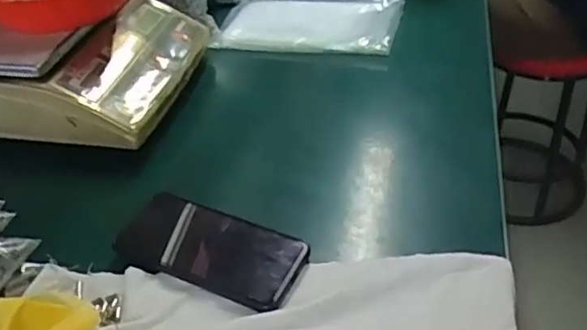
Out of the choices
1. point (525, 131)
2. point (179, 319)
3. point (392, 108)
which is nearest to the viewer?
point (179, 319)

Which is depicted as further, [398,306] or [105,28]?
[105,28]

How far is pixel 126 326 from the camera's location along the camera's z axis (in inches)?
17.75

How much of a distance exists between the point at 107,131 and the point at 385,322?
13.64 inches

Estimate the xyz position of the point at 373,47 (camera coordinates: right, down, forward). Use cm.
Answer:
(10.3, -15.1, 78.8)

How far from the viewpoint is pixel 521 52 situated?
1.204 metres

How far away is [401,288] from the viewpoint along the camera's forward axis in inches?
18.59

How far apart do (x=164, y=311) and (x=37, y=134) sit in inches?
11.38

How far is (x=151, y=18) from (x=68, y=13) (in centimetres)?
12.7

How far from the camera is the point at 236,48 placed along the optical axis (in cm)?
83.7

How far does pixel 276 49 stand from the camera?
0.818m

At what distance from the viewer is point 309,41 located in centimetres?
81.0

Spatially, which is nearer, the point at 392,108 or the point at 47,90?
the point at 47,90

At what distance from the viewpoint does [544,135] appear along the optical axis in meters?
1.791

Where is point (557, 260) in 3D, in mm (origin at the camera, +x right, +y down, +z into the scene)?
(721, 262, 1677)

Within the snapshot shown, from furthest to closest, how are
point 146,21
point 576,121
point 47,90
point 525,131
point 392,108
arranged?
1. point 525,131
2. point 576,121
3. point 392,108
4. point 146,21
5. point 47,90

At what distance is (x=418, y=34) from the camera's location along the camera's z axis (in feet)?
2.925

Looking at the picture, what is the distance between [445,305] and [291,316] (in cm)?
11.8

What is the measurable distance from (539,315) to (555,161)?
1.432ft

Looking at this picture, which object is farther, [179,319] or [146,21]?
[146,21]

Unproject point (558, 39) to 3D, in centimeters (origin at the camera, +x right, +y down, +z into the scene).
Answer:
(52.9, -25.1, 124.9)

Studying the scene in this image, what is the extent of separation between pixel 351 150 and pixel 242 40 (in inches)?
11.15

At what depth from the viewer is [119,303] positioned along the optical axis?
0.475 meters
